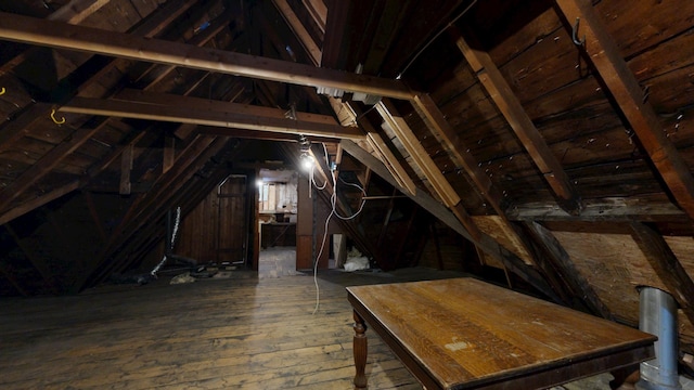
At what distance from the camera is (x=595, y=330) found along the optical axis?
3.72ft

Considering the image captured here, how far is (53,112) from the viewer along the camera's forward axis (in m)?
1.90

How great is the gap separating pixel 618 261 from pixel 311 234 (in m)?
4.46

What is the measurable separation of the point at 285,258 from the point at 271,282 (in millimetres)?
2285

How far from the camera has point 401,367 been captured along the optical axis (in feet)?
6.87

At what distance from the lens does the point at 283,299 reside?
364cm

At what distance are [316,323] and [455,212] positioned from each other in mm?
1963

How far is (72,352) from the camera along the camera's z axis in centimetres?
225

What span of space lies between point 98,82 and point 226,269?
4.22 meters

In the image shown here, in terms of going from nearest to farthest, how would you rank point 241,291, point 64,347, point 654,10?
1. point 654,10
2. point 64,347
3. point 241,291

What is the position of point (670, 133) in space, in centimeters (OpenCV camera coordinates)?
(142, -27, 112)

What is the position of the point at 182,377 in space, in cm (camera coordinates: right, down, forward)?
(-123, 137, 192)

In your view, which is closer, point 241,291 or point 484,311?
point 484,311

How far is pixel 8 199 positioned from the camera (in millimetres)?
2355

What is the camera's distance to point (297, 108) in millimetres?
3438

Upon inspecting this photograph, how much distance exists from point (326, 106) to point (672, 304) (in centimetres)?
354

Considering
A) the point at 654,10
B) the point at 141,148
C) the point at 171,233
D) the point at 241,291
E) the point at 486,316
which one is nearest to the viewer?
the point at 654,10

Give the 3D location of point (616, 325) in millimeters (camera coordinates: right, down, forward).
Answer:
(1254, 608, 1190)

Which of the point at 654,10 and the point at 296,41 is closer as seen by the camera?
the point at 654,10

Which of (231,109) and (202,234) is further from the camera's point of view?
(202,234)

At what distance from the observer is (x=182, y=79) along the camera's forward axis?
2.78m

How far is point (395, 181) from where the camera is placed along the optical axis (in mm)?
3340

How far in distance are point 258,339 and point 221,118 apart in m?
2.25
